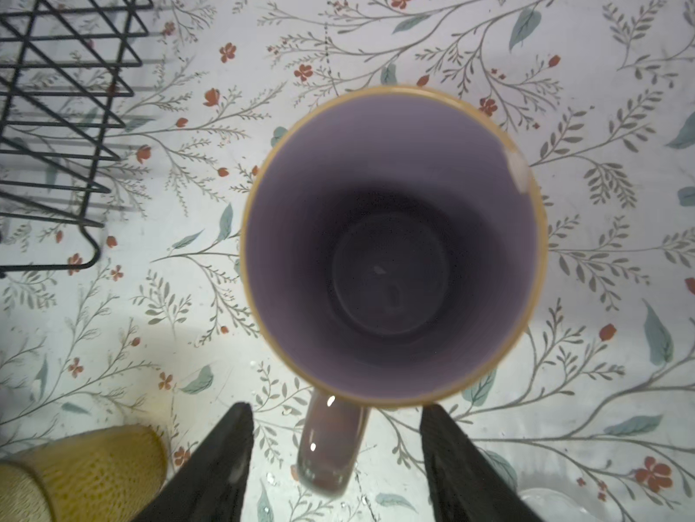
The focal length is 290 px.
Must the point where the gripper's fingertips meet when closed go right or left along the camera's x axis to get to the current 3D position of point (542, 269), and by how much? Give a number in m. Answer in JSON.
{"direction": "right", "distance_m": 0.052}

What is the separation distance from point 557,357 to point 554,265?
0.050 meters

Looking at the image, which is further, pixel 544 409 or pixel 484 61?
pixel 484 61

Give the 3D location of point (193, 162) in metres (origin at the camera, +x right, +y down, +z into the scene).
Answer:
(-0.127, -0.076, 0.234)

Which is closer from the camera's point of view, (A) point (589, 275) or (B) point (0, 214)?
(A) point (589, 275)

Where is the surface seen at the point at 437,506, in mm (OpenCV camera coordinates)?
(25, 65, 85)

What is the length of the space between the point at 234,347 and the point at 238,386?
0.082ft

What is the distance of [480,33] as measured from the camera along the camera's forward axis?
0.210 metres

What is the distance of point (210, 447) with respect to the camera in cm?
7.2

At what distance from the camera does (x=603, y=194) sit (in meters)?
0.183

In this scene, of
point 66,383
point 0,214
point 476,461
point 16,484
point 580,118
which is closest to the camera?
point 476,461

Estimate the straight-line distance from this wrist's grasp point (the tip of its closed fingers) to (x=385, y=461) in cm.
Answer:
11.2

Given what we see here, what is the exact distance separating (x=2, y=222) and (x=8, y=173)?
4.6 centimetres

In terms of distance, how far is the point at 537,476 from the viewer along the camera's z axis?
16.9cm

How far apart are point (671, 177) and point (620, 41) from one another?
0.292 ft

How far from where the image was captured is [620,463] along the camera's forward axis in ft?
0.539

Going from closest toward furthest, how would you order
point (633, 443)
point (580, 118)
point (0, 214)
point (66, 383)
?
point (633, 443), point (580, 118), point (66, 383), point (0, 214)

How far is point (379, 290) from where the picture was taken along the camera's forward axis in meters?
0.190

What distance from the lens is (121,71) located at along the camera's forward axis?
0.261 m

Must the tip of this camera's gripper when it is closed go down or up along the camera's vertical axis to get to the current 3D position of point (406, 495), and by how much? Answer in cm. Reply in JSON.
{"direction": "down", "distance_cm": 8.2}

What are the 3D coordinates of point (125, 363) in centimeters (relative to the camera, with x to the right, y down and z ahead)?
(-17.3, 7.4, 22.0)

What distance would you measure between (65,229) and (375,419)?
0.298 meters

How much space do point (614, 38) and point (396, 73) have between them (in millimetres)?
140

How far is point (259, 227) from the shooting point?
0.095 metres

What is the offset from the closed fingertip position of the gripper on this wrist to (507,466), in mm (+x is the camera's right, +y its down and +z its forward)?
(94, 61, 76)

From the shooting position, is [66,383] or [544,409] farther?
[66,383]

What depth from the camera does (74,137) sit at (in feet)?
0.851
